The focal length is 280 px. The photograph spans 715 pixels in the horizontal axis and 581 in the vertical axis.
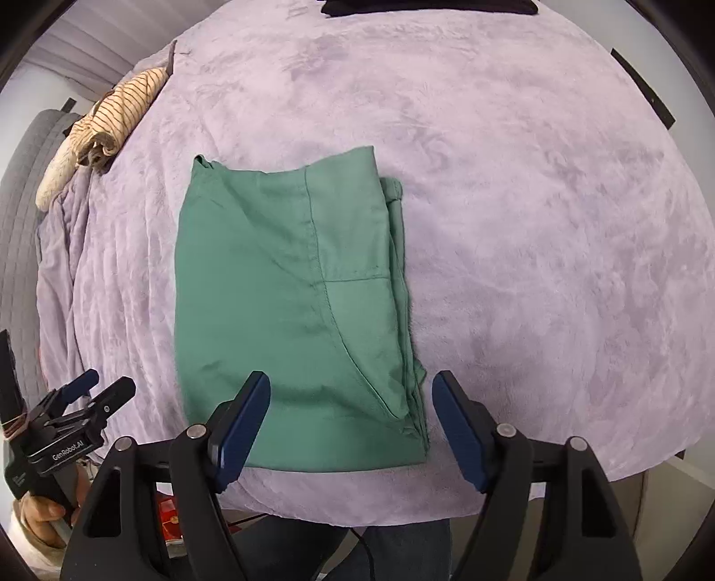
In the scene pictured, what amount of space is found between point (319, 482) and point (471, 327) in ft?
0.649

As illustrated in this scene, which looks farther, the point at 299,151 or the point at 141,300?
the point at 141,300

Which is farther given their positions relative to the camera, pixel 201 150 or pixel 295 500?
pixel 201 150

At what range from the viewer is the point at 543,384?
0.174 metres

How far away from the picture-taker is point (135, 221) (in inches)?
15.84

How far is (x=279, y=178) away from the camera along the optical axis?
24.8 cm

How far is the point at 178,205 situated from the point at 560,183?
49.5 centimetres

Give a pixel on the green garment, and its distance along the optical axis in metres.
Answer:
(291, 312), 0.224 metres

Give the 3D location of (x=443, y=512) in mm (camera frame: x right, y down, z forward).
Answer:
(84, 187, 183)

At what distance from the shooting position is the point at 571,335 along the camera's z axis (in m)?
0.173

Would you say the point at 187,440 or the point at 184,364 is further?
the point at 184,364

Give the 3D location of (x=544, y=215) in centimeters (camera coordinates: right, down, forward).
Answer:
(17.9, -8.2, 19.5)

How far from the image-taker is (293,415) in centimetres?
22.2

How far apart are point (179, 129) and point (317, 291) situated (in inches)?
19.14

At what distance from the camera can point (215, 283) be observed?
24.2cm

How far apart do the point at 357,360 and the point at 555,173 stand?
0.267 meters

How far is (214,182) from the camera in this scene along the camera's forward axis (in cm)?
25.8

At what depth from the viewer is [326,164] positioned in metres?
0.228
